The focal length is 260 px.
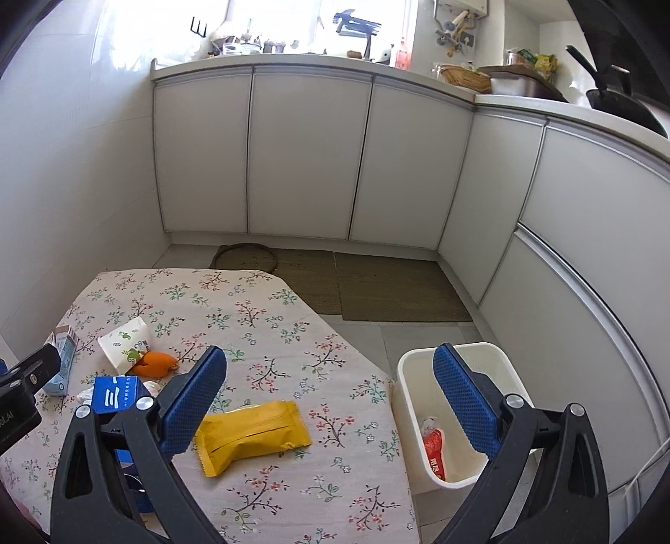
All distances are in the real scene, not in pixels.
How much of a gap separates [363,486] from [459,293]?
90.2cm

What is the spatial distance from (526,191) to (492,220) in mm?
173

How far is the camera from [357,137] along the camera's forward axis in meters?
0.79

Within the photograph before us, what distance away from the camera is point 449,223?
967 mm

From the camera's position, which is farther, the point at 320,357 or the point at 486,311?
the point at 486,311

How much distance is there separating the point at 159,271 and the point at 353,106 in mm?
756

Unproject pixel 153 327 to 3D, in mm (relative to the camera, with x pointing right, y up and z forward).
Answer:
(-273, -79, 331)

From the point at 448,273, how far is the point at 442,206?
11.32 inches

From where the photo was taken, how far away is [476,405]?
69mm

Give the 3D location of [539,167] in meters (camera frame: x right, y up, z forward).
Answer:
(0.550, 0.286, 0.465)

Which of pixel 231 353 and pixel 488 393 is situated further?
pixel 231 353

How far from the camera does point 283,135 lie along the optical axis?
0.78m

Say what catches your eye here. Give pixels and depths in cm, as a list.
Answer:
- yellow packet [251, 435]: 22.2 cm
- cabinets [305, 159]: 83.4 cm

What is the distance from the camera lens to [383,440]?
0.25m

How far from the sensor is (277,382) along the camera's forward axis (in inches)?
12.14

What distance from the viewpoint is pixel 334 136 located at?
31.11 inches

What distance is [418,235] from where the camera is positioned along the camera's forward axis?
1034mm

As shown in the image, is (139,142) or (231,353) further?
(139,142)
